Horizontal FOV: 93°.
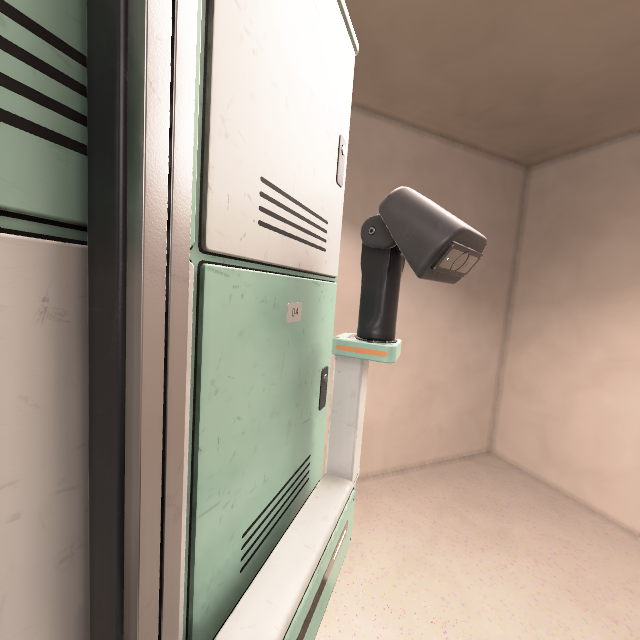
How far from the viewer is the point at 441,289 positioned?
7.703 ft

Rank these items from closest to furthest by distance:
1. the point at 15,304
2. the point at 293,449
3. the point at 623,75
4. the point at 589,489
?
1. the point at 15,304
2. the point at 293,449
3. the point at 623,75
4. the point at 589,489

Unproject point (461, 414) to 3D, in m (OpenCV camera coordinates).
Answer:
(1.230, 0.821, 2.606)

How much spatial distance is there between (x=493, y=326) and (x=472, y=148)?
145.5cm

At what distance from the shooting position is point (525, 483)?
7.686 feet

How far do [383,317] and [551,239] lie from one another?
2774mm

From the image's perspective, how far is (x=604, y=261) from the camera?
2065 mm

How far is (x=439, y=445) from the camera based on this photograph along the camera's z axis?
254.6cm

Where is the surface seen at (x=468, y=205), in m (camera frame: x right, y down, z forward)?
(1.165, -0.898, 2.353)

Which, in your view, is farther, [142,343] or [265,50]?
[265,50]

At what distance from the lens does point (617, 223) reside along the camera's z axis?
200.7 cm

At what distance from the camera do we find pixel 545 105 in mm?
1753

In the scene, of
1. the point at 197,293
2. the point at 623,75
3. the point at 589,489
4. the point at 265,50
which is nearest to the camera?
the point at 197,293

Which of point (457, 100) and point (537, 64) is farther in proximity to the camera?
point (457, 100)

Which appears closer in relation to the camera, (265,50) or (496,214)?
(265,50)

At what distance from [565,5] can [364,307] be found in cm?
171.8

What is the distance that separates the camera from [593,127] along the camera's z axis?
6.335 feet

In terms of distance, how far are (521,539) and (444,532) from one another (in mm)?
454

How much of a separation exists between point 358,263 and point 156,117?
197.1 cm

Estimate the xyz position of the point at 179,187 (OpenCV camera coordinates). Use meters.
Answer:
(-0.060, -0.056, 0.127)

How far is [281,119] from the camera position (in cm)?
24.9

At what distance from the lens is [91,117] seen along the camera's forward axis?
11.7 centimetres

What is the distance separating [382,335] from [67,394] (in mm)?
270
